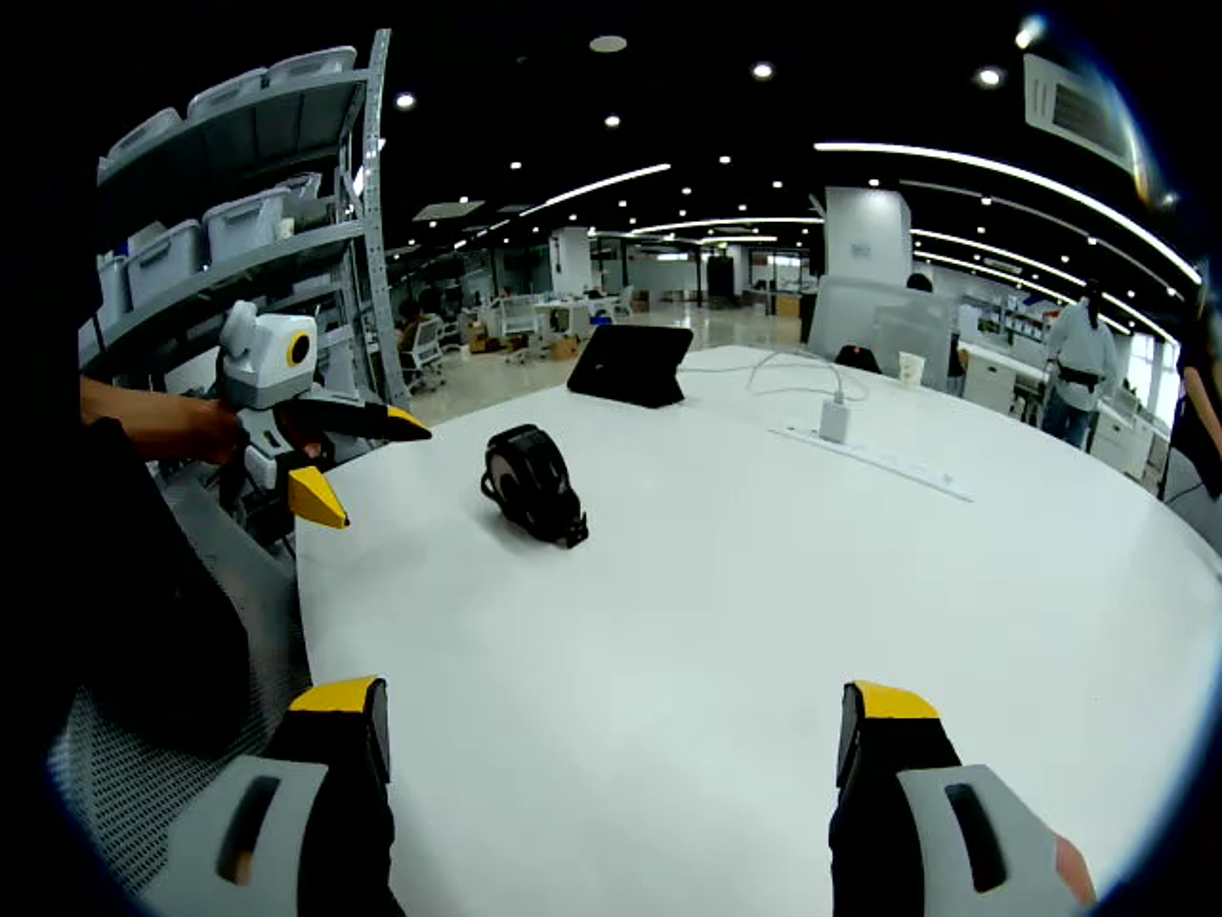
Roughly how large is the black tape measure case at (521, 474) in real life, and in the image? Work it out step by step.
Physical size: about 9.8 cm
Edges: (505, 432), (548, 541)
Size in pixels = sqrt((548 - 505)^2 + (541 - 432)^2) = 117 px
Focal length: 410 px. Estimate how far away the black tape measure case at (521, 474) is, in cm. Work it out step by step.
Distance = focal length * physical size / size in pixels = 410 * 9.8 / 117 = 34.3 cm
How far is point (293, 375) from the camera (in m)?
0.228
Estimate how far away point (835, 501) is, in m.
0.358
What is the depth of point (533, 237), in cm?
509.3
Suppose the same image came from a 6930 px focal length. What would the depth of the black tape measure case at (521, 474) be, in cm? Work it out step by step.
Distance = focal length * physical size / size in pixels = 6930 * 9.8 / 117 = 580.5 cm
